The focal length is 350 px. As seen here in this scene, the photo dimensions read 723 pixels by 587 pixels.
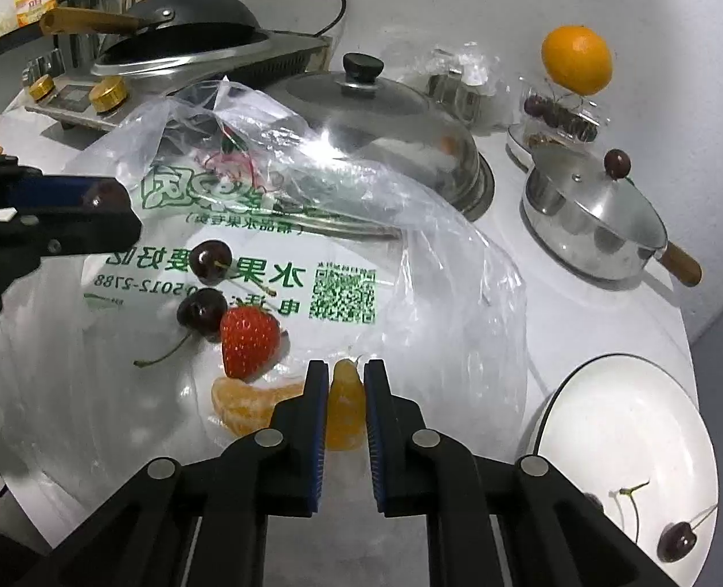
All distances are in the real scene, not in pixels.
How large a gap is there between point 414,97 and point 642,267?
0.29 m

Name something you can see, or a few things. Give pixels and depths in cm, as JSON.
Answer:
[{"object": "small steel pot", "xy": [593, 224], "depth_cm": 24.2}, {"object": "lidded steel pan", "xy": [378, 132], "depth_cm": 28.9}, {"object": "orange segment", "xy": [345, 407], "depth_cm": 11.5}, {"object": "white plate", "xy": [630, 418], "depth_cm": 18.1}, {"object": "cooker", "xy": [189, 35], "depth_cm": 35.4}, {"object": "strawberry", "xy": [249, 341], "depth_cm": 16.8}]

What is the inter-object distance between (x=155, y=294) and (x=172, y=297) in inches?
0.51

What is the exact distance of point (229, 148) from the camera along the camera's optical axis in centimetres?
23.7

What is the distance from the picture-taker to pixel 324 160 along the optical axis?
22.2 centimetres

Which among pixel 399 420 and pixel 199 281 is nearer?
pixel 399 420

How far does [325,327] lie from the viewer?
0.690ft

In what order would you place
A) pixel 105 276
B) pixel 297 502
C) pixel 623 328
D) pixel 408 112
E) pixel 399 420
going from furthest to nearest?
pixel 408 112 > pixel 623 328 > pixel 105 276 > pixel 399 420 > pixel 297 502

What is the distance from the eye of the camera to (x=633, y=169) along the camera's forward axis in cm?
44.3

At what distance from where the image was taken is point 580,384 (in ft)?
0.58

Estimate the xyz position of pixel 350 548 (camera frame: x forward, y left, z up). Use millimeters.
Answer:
(129, 4, -116)

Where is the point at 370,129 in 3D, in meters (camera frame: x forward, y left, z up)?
(0.288, -0.009, 0.144)

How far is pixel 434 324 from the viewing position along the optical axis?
0.627 ft

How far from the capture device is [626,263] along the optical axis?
0.25 metres

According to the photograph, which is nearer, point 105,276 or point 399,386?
point 399,386

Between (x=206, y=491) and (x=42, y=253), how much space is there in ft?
0.31

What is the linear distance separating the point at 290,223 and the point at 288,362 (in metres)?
0.12

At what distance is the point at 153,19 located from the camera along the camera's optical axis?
32.1cm
